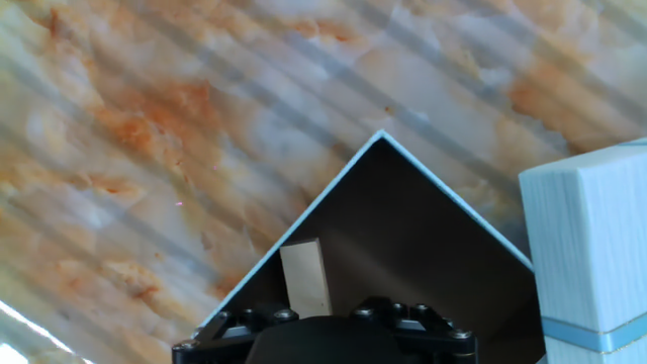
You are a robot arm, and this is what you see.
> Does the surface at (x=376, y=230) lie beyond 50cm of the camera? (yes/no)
no
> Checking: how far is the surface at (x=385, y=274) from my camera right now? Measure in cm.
approx. 29.4cm
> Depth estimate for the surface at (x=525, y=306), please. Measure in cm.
approx. 28.8cm
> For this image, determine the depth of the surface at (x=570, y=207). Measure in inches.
approx. 7.5in
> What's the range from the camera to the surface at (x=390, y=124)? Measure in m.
approx. 0.288m
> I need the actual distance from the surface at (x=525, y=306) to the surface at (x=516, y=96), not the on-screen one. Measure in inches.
approx. 5.2in
